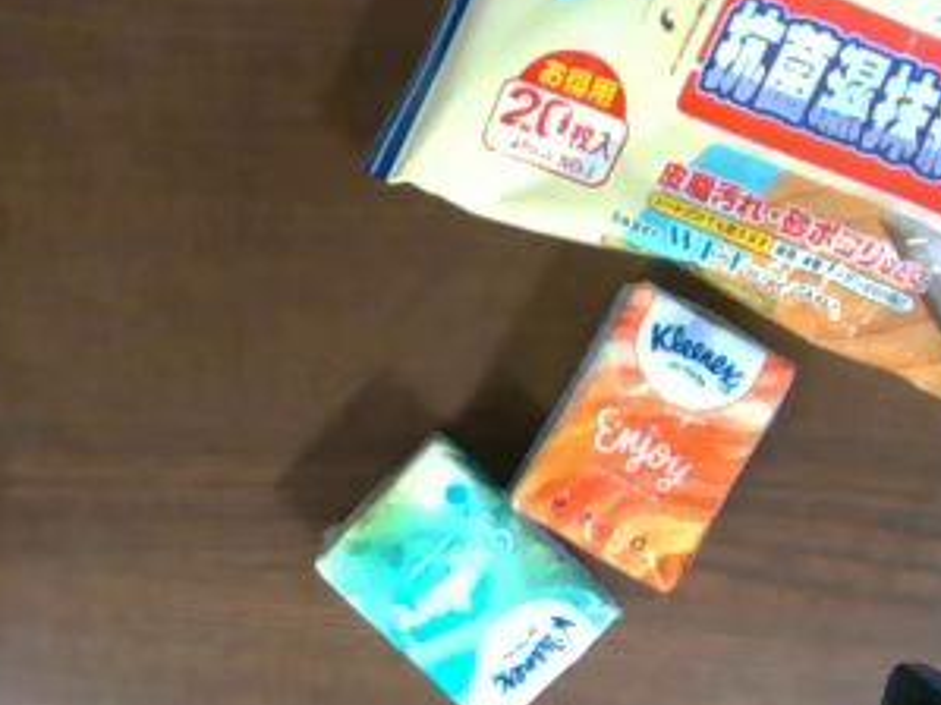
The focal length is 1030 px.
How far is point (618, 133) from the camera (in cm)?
28.7
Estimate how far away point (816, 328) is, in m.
0.29
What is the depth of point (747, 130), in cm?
28.2
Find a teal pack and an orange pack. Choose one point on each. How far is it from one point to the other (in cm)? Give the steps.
Teal pack: pixel (489, 605), depth: about 29.3 cm
Orange pack: pixel (678, 391), depth: about 28.6 cm
Difference in the image plane: about 8.1 cm
Depth difference = 29.3 - 28.6 = 0.7 cm
Distance = sqrt(difference in the image plane^2 + depth difference^2) = sqrt(8.1^2 + 0.7^2) = 8.1 cm
